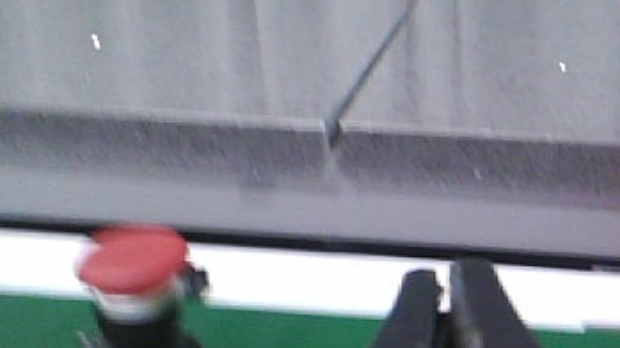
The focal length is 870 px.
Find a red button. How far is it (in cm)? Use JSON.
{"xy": [135, 258], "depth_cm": 28.8}
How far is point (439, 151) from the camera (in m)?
0.55
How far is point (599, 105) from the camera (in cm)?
60.5
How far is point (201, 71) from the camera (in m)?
0.65
